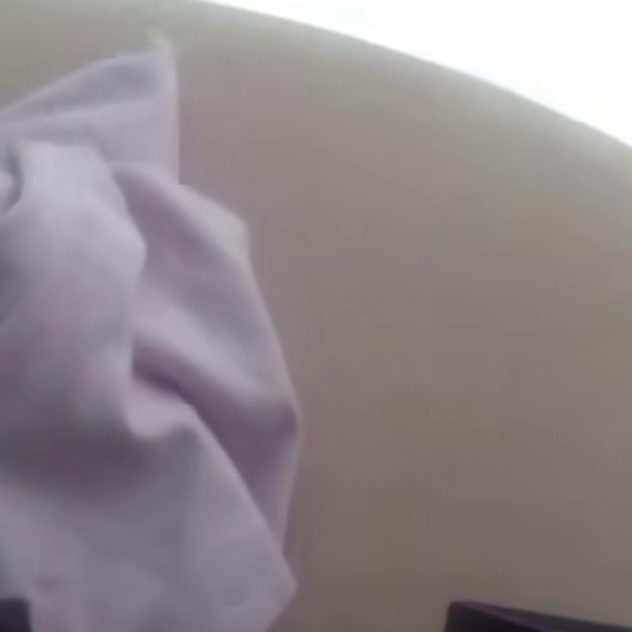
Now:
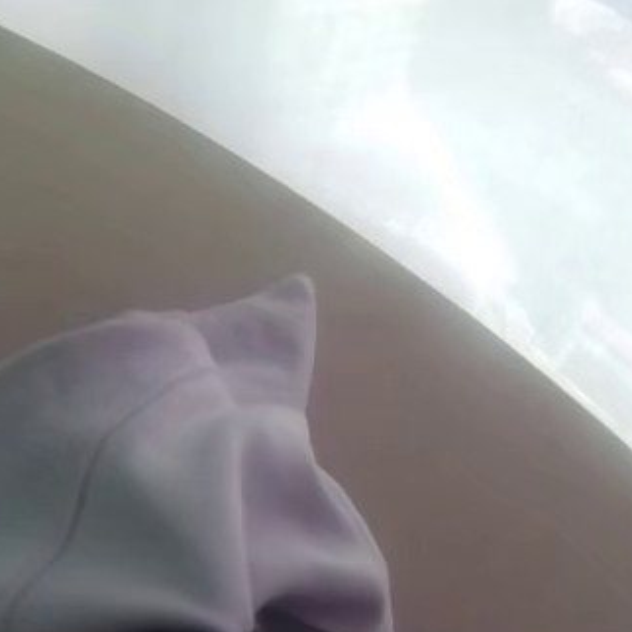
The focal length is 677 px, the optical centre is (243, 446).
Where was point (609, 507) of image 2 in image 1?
[525, 151]
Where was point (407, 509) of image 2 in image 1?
[305, 190]
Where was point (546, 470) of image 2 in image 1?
[446, 131]
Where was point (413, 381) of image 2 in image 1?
[289, 93]
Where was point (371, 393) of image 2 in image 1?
[249, 111]
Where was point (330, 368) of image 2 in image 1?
[205, 103]
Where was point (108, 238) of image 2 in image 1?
out of view
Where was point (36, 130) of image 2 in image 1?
out of view
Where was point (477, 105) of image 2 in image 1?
out of view
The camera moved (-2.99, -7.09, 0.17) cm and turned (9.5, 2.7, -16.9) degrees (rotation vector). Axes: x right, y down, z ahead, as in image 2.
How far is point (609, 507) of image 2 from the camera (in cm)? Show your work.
Match in image 1: (525, 151)
Lens distortion: too large to triangulate
Depth ≈ 26.5 cm
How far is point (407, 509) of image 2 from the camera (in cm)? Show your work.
Match in image 1: (305, 190)
Lens distortion: too large to triangulate
Depth ≈ 25.3 cm
